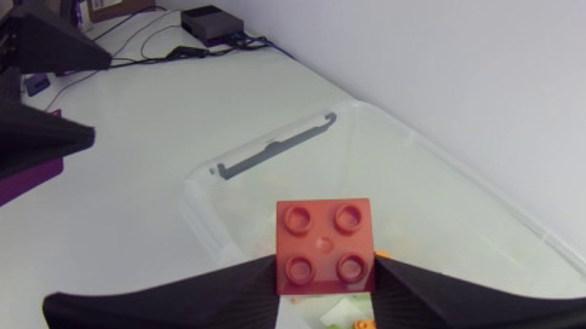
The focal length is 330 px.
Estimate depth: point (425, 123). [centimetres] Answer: Roughly 53.3 centimetres.
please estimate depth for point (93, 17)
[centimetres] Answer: Somewhere near 157.6 centimetres.
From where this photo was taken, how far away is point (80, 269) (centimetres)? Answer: About 33.6 centimetres.
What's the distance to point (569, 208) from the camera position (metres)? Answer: Estimated at 0.344 metres.
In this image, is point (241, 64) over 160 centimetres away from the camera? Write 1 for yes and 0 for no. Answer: 0
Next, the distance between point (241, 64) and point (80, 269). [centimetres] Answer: It comes to 56.8 centimetres.
